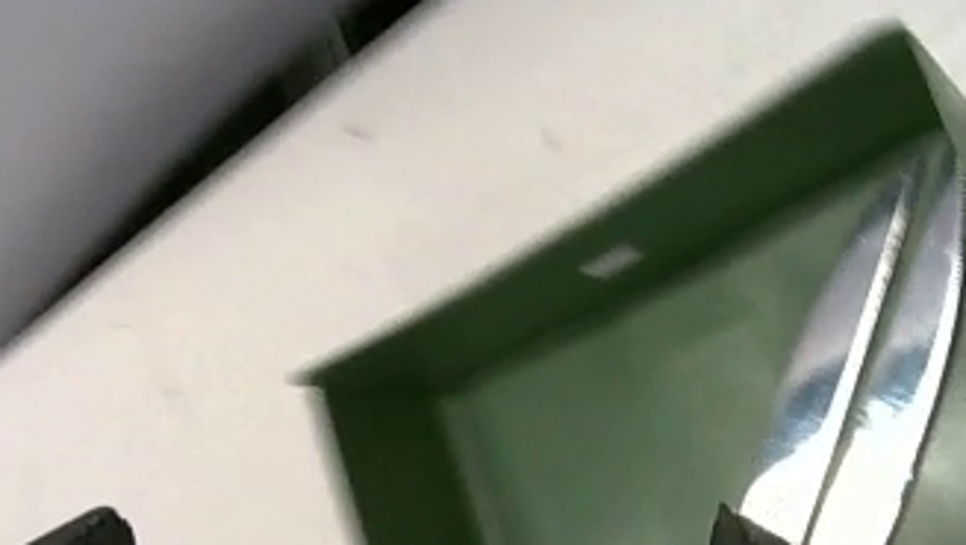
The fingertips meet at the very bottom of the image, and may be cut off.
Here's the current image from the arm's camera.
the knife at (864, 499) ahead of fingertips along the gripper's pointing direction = 0.087 m
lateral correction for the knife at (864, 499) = Right
